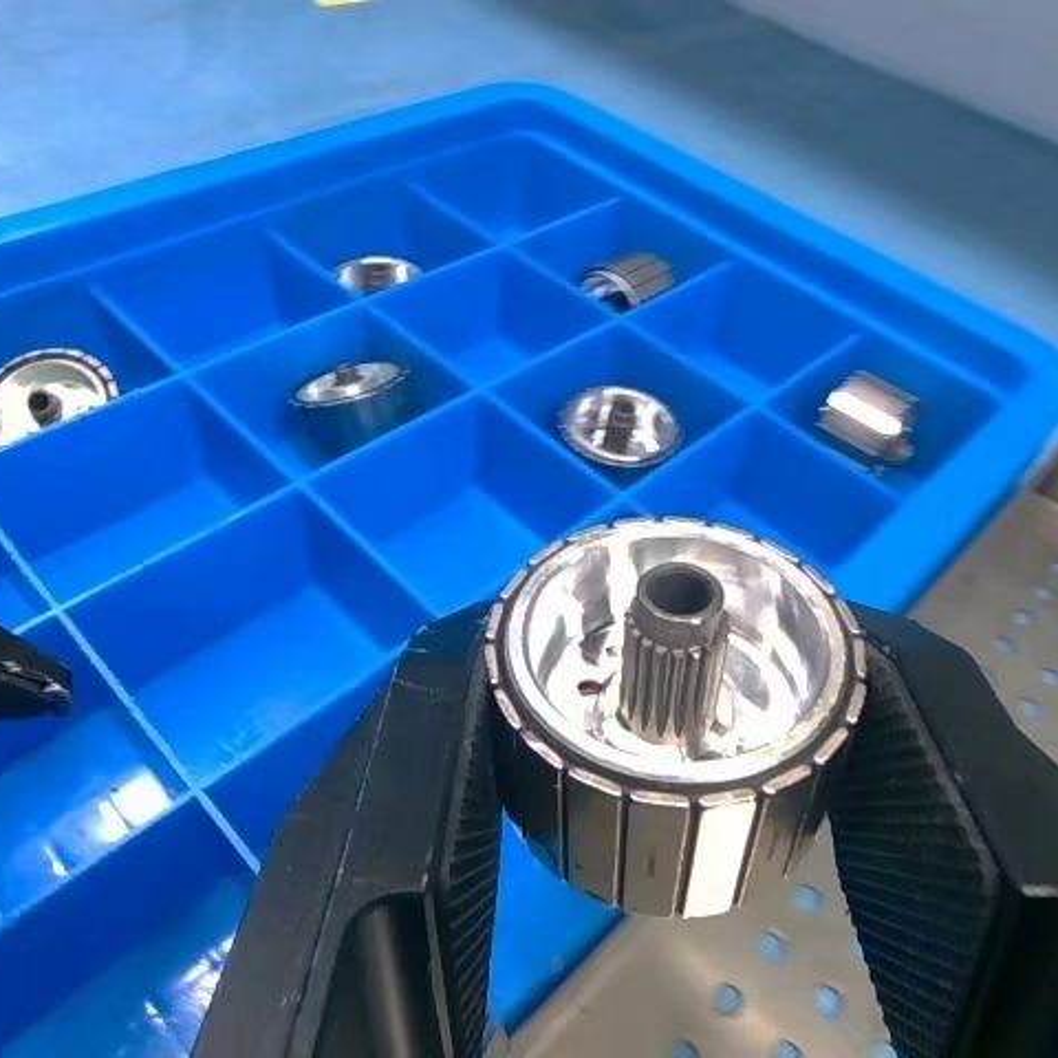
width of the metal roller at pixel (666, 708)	3.1 cm
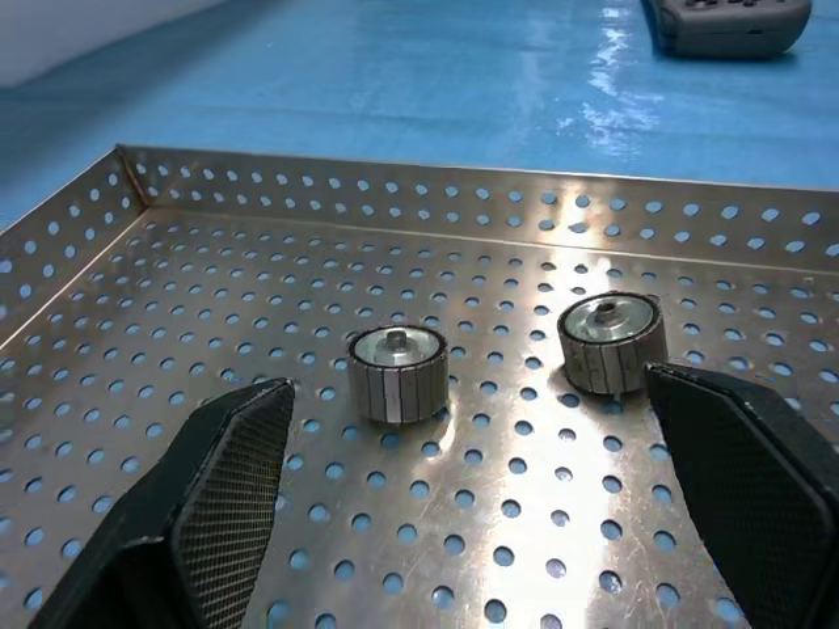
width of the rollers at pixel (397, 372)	4.0 cm
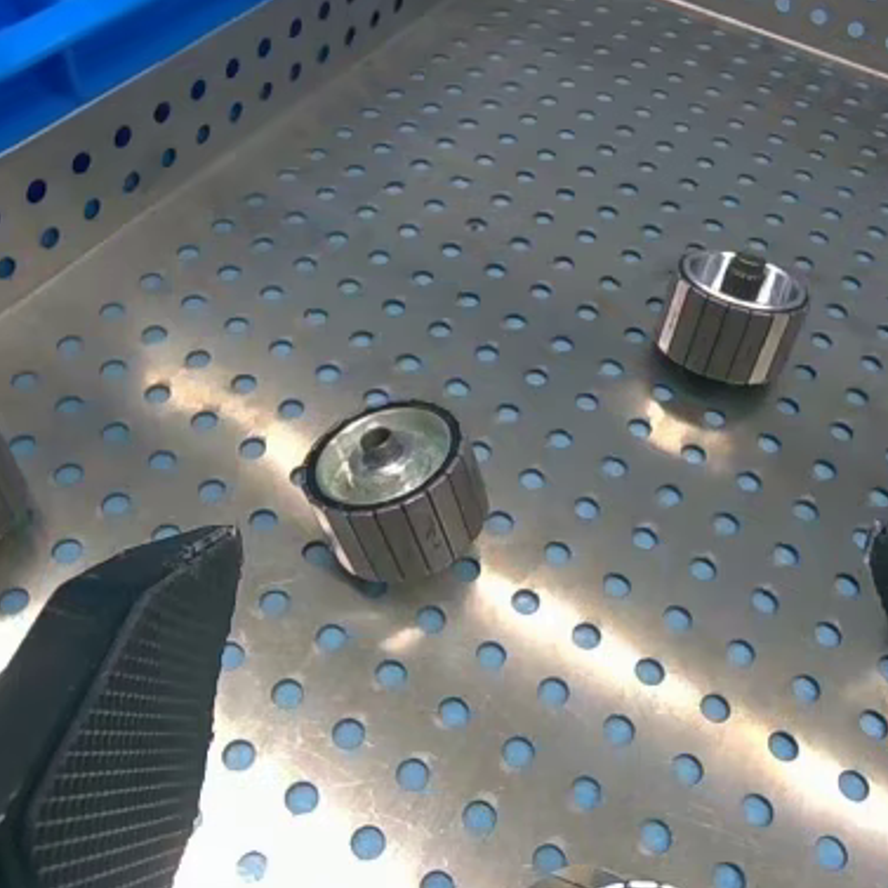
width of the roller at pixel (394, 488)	3.7 cm
